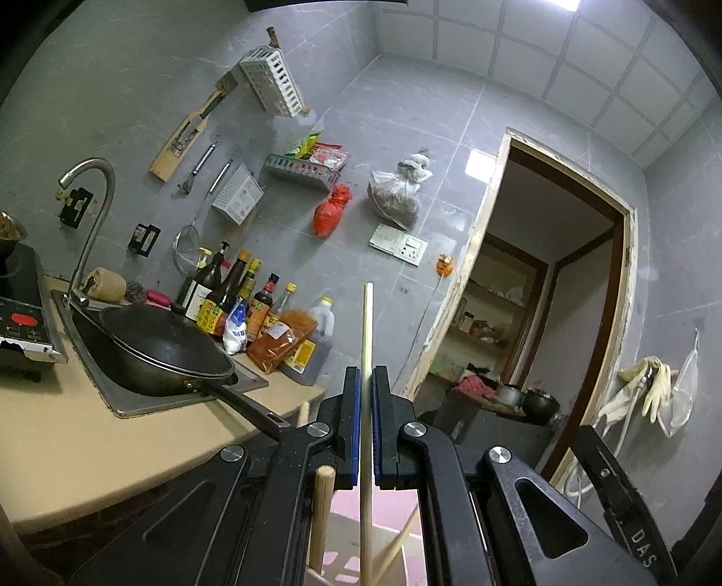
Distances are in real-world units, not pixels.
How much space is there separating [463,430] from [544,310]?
1.263 meters

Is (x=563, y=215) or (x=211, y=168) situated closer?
(x=211, y=168)

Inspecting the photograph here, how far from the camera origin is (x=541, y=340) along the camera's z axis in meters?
1.685

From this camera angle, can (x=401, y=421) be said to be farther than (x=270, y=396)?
No

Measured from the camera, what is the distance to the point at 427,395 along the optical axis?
6.573ft

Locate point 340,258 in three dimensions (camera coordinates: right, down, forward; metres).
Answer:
(-0.068, -0.145, 0.874)

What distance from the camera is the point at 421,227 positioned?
861 mm

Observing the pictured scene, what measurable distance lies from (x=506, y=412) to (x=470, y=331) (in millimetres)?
1007

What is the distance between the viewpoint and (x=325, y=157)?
2.787 feet

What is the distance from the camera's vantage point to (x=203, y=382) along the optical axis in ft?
1.244

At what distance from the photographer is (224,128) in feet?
1.986

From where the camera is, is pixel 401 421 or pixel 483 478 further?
pixel 401 421

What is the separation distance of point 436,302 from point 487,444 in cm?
75.5

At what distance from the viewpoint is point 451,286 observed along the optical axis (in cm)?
82.8

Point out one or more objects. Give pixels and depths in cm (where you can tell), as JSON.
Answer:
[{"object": "induction hob", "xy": [22, 329]}, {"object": "pale wooden chopstick", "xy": [367, 334]}, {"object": "tap", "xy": [99, 223]}, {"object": "beige counter", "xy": [68, 442]}, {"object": "black wok", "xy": [162, 351], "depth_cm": 35.1}]

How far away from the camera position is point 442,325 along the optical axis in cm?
82.6

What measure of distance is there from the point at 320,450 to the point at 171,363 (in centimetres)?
39.6

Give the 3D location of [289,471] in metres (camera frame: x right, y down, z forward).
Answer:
(-0.019, 0.044, 0.061)
